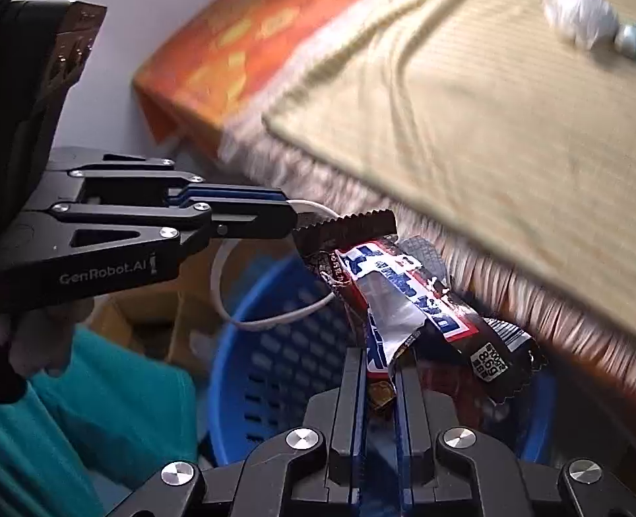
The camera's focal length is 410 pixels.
Input: As seen in the photo, which lies farther from the camera: pixel (x=257, y=383) or pixel (x=546, y=345)?
Output: pixel (x=257, y=383)
Input: Looking at this photo, what's the depth of pixel (x=197, y=214)? Give it in meters.
Output: 0.156
Input: Checking: how far is pixel (x=546, y=345) from pixel (x=260, y=96)? Give it in meters.
Output: 0.334
